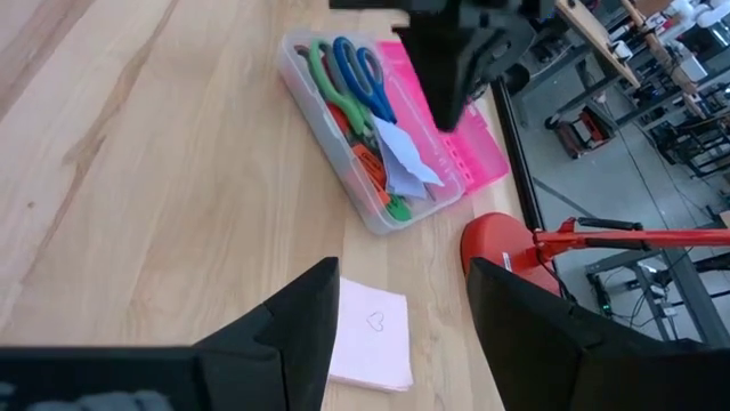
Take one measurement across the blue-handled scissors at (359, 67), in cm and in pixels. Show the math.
True span ≈ 9.3 cm
Edges: (344, 36), (386, 120)
Span in pixels = √((386 − 344)² + (120 − 36)²) = 94 px
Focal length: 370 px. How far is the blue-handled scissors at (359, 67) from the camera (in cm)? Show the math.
Distance = focal length × true span ÷ span in pixels = 370 × 9.3 ÷ 94 = 36.6 cm
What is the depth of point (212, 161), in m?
0.28
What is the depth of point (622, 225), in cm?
39.7
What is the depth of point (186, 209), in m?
0.25
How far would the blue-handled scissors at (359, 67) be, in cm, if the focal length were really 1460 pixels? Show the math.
Distance = focal length × true span ÷ span in pixels = 1460 × 9.3 ÷ 94 = 144.4 cm
